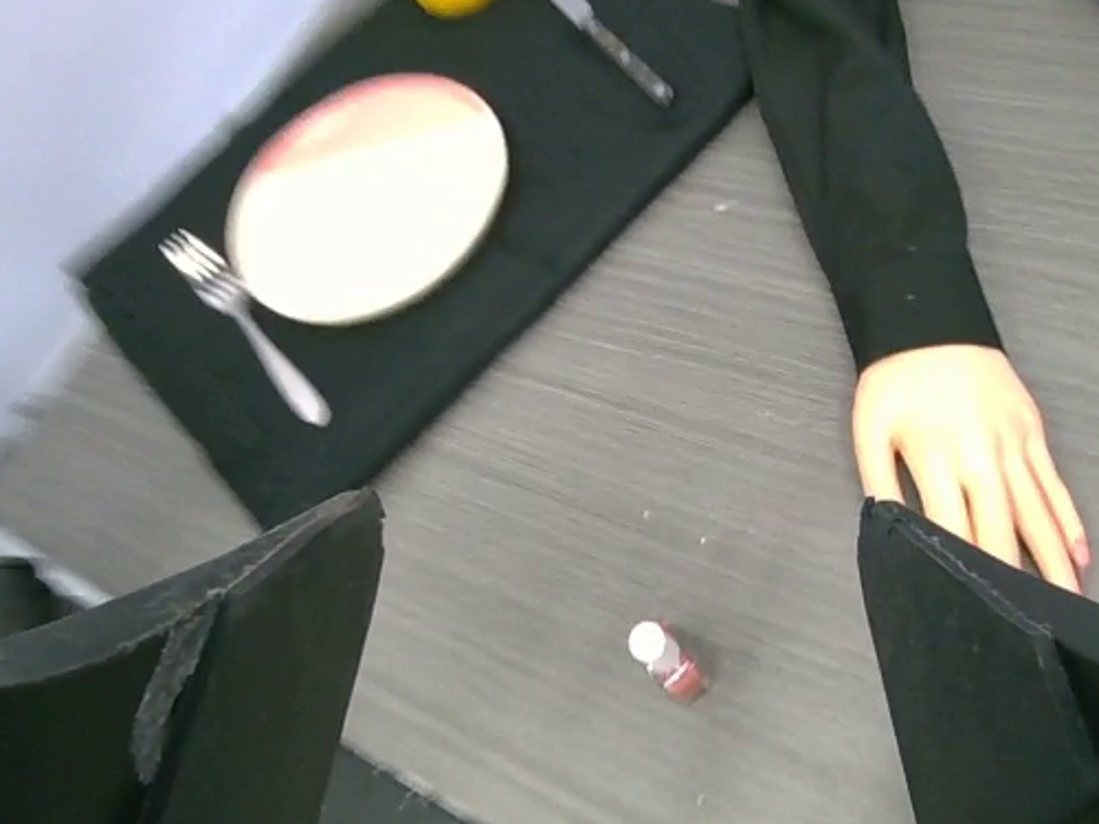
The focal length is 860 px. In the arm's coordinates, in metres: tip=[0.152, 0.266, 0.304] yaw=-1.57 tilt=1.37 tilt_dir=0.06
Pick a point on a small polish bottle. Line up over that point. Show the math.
Small polish bottle: at (653, 644)
Going straight down, the gripper lands at: (807, 737)
Offset right in the picture: about -0.053 m
Offset up in the picture: about 0.031 m
Picture right, in the arm's axes = (cos(yaw), sin(yaw)) = (cos(-1.57), sin(-1.57)) = (0.001, -1.000)
Picture up, in the arm's axes = (-sin(yaw), cos(yaw)) = (1.000, 0.001)
Move = offset right * picture right + offset up * picture up = -0.053 * (0.001, -1.000) + 0.031 * (1.000, 0.001) = (0.031, 0.053) m
New position = tip + move = (0.152, 0.266) + (0.031, 0.053) = (0.183, 0.319) m
Length of the move = sqrt(0.031^2 + 0.053^2) = 0.061 m
Lined up before moving (within 0.02 m)? 0.061 >= 0.02, so no
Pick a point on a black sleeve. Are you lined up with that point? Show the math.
Black sleeve: at (869, 172)
Going straight down, the gripper lands at: (807, 737)
Offset right in the picture: about 0.063 m
Offset up in the picture: about 0.274 m
Picture right, in the arm's axes = (cos(yaw), sin(yaw)) = (cos(-1.57), sin(-1.57)) = (0.001, -1.000)
Picture up, in the arm's axes = (-sin(yaw), cos(yaw)) = (1.000, 0.001)
Move = offset right * picture right + offset up * picture up = 0.063 * (0.001, -1.000) + 0.274 * (1.000, 0.001) = (0.274, -0.063) m
New position = tip + move = (0.152, 0.266) + (0.274, -0.063) = (0.426, 0.203) m
Length of the move = sqrt(0.274^2 + (-0.063)^2) = 0.281 m
Lined up (within 0.02 m)? 0.281 >= 0.02, so no
